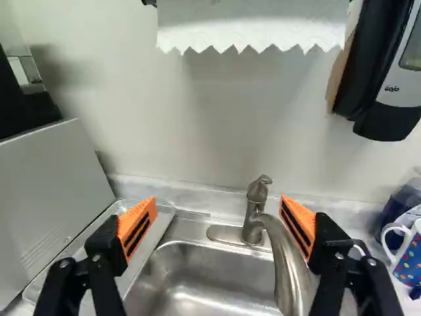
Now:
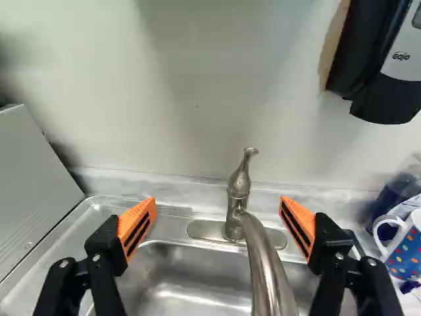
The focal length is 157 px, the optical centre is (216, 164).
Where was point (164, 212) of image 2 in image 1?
[184, 217]
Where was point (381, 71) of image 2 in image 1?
[377, 99]
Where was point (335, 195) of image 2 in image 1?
[344, 205]
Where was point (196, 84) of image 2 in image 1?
[222, 106]
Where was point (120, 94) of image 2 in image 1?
[158, 113]
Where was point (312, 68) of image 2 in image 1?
[320, 95]
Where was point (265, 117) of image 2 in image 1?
[280, 134]
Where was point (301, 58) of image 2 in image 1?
[311, 87]
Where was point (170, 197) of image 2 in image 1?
[190, 203]
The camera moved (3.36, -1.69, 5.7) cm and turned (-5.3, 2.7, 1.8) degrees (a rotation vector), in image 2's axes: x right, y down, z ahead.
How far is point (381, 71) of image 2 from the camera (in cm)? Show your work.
Match in image 1: (377, 99)
Lens distortion: too large to triangulate
Depth by eye ≈ 19.2 cm
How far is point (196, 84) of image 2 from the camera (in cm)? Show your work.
Match in image 1: (222, 106)
Lens distortion: small
Without the rotation = (222, 106) rotated by (5.3, -2.7, -1.8) degrees = (213, 89)
Disparity in x = 213 - 196 = 17 px
Pixels from centre = 213 - 216 = -3 px
Depth = (focal length · move right - pixels from centre · move ahead) / disparity = (157 · 3.36 - (-3) · 5.7) / 17 = (527.52 - (-17.1)) / 17 = 544.62 / 17 = 32.0 cm
